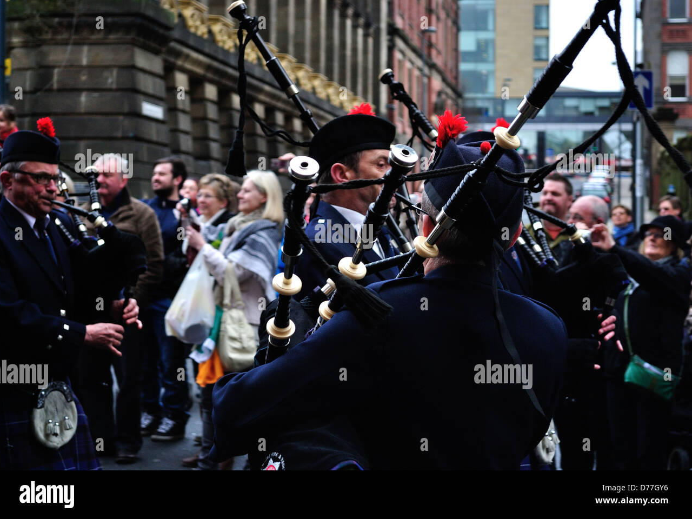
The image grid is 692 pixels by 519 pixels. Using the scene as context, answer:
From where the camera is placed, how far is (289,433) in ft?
7.25

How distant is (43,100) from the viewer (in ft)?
59.1

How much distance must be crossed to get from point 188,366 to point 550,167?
1038 centimetres

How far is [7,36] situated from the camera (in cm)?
1841

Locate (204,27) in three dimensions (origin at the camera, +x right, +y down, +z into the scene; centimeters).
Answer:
(-345, -565, 2246)

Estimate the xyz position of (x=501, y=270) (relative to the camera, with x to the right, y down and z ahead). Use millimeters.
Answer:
(707, 48, 4174)

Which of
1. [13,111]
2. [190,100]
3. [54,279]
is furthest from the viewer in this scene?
[190,100]

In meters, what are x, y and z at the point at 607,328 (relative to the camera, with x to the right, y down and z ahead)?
(1.48, 0.39, 5.20)

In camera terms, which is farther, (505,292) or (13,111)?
(13,111)

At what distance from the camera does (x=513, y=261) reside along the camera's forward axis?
438cm

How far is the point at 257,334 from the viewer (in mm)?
7405

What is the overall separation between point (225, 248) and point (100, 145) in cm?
1130

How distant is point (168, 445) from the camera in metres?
8.04

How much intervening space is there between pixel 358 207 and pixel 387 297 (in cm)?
176

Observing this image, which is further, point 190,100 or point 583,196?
point 190,100

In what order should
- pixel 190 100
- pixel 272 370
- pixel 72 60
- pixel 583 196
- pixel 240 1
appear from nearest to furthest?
pixel 272 370 < pixel 240 1 < pixel 583 196 < pixel 72 60 < pixel 190 100

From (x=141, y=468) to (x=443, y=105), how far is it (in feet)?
168

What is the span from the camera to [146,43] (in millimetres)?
18491

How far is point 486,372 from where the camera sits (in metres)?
2.29

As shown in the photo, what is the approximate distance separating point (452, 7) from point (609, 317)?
67132 mm

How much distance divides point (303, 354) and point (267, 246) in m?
5.06

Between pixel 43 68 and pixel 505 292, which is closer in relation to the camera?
pixel 505 292

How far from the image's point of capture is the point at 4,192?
4.34 meters
